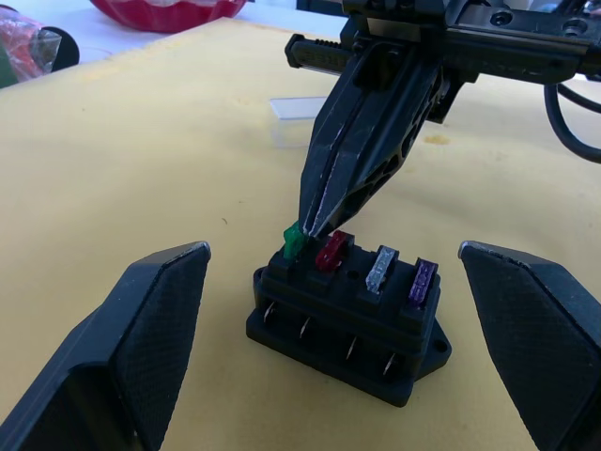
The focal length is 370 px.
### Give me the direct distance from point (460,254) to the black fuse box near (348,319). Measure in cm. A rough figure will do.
~4 cm

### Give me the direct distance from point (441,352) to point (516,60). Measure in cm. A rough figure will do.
~11 cm

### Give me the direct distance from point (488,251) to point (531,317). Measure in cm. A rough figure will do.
~2 cm

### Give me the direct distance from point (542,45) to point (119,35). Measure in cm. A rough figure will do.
~57 cm

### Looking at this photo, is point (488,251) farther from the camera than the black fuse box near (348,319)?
nope

